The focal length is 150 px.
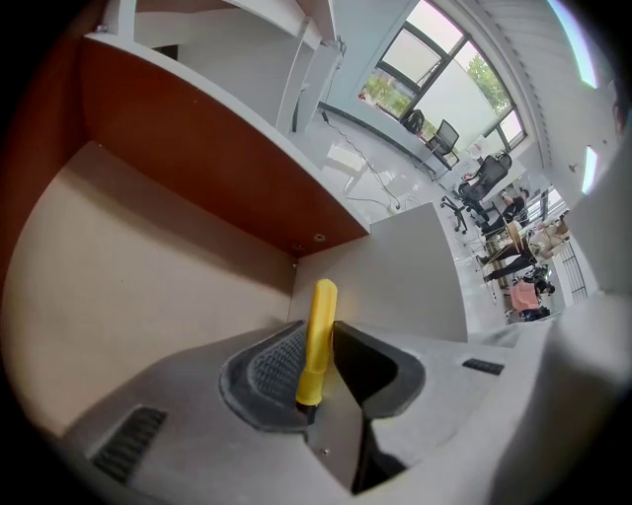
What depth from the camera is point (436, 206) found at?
1.689 m

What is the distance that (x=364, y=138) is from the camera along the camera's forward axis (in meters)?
1.700

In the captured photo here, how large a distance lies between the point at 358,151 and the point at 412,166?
1360 millimetres

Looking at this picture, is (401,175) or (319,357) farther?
(401,175)

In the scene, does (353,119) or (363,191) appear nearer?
(363,191)

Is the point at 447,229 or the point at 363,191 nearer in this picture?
the point at 363,191

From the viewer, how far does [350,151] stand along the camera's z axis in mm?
1295

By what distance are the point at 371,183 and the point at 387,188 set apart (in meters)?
0.201

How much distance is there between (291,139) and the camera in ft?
3.368

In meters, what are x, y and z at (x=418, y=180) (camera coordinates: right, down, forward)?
(1.490, -1.058, 1.826)

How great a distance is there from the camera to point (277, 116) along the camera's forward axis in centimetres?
42.7

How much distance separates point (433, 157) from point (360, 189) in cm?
272.7

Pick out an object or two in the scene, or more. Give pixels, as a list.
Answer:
- screwdriver (316, 341)

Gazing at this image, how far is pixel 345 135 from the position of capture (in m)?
1.470

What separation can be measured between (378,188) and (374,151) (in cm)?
84.9

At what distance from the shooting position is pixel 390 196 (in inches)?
47.12

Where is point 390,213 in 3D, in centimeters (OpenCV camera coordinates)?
(57.3, -29.7, 107.6)

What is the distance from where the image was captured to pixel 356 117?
6.122 ft
